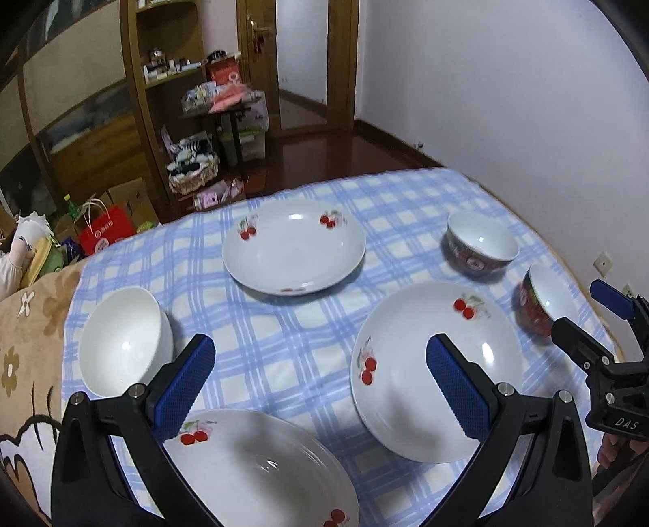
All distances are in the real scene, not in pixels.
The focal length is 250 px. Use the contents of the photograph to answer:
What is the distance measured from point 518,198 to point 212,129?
172.0 centimetres

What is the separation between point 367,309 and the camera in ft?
0.865

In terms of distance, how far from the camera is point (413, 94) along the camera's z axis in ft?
4.205

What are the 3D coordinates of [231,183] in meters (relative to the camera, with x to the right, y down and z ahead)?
(-0.427, -0.383, 1.090)

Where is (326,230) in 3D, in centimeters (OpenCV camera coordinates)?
(0.7, -4.9, 36.8)

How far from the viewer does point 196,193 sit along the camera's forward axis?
1.064m

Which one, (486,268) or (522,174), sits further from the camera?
(522,174)

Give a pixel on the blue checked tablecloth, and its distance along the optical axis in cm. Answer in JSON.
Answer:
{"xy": [283, 336], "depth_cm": 24.5}

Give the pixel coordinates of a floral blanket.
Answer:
(29,332)

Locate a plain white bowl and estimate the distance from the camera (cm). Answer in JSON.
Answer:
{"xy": [123, 340], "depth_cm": 22.8}

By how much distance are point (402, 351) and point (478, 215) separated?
0.243 metres

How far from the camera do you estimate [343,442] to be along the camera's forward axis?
0.599 ft

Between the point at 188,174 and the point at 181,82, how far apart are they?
558mm

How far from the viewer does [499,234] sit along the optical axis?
30.5cm

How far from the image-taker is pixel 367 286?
0.952ft

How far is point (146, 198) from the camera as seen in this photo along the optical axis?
0.948 metres

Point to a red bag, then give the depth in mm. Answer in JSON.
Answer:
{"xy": [108, 231], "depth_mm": 692}

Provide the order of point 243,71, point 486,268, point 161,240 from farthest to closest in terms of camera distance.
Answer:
1. point 243,71
2. point 161,240
3. point 486,268

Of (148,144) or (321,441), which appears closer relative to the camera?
(321,441)

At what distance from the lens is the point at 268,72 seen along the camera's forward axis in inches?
54.07

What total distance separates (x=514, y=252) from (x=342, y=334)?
0.836 feet
